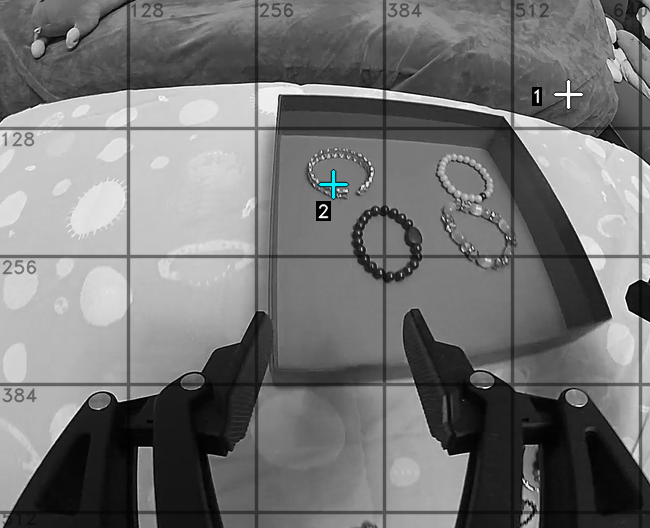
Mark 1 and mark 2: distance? 100.3 centimeters
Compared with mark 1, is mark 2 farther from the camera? Nope
